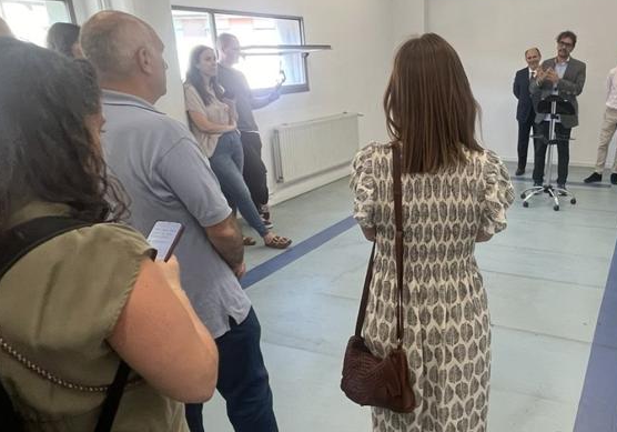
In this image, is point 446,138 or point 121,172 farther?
point 121,172

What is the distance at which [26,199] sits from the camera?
0.82 metres

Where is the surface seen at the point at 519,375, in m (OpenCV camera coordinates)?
(1.06, 0.80, 2.28)

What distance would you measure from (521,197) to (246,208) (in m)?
2.74

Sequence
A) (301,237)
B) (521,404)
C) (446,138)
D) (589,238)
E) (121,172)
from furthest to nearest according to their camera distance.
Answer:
1. (301,237)
2. (589,238)
3. (521,404)
4. (121,172)
5. (446,138)

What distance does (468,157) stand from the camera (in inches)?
46.7

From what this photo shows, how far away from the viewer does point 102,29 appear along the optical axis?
1433mm

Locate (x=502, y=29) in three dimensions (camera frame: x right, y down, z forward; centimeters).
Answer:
(268, -257, 629)

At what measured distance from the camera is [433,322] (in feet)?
4.23

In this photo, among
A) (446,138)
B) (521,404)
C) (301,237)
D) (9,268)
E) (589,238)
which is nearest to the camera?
(9,268)

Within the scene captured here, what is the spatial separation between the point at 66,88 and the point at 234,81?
11.4 ft

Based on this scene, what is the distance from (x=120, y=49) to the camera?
1429mm

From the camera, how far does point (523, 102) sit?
524cm

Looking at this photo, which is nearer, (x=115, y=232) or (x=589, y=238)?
(x=115, y=232)

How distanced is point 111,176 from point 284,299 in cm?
229

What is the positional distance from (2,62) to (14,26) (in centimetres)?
321

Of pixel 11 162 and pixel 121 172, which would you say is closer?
pixel 11 162

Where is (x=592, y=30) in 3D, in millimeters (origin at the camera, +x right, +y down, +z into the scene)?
(3645, -2400, 5589)

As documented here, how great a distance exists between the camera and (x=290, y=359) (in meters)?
2.75

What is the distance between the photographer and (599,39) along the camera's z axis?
5.56m

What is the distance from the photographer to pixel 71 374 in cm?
81

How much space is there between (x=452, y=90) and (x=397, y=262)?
456mm

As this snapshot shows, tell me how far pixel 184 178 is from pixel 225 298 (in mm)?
381
